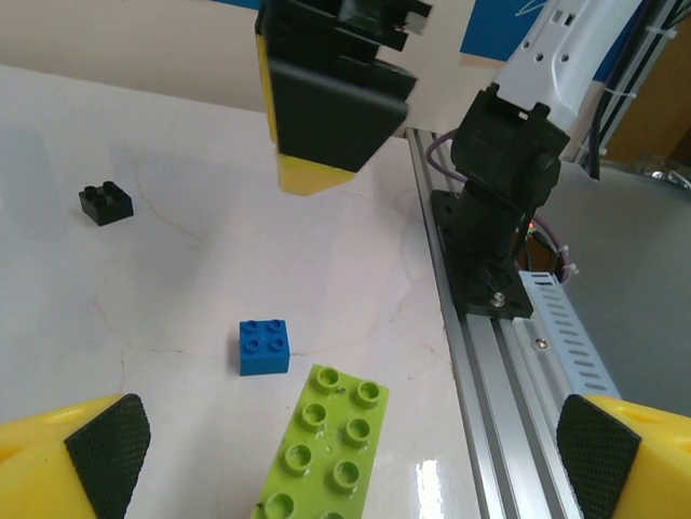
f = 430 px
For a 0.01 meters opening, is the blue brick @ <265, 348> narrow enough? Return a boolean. false
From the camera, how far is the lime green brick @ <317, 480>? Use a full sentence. The distance from the camera to the lime green brick @ <317, 480> is 0.130 meters.
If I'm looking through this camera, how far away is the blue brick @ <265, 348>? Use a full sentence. The camera sees the blue brick @ <265, 348> at a depth of 0.275 meters.
